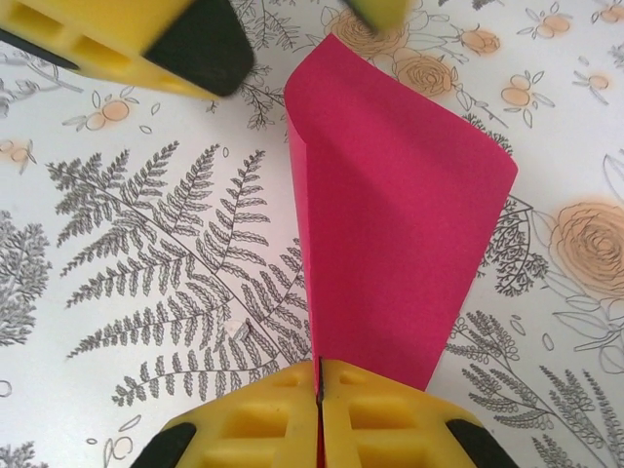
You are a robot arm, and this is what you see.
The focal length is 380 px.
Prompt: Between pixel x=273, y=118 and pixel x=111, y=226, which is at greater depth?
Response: pixel x=273, y=118

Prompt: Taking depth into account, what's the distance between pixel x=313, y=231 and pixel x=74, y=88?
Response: 13.8cm

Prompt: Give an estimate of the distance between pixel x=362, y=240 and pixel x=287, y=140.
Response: 5.7cm

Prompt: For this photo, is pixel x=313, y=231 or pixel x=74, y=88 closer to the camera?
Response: pixel x=313, y=231

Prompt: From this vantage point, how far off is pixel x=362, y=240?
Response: 13.9cm

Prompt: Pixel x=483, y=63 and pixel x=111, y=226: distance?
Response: 18.4cm

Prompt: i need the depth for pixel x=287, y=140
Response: 16.4cm

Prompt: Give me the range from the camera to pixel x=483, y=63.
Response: 18.4cm

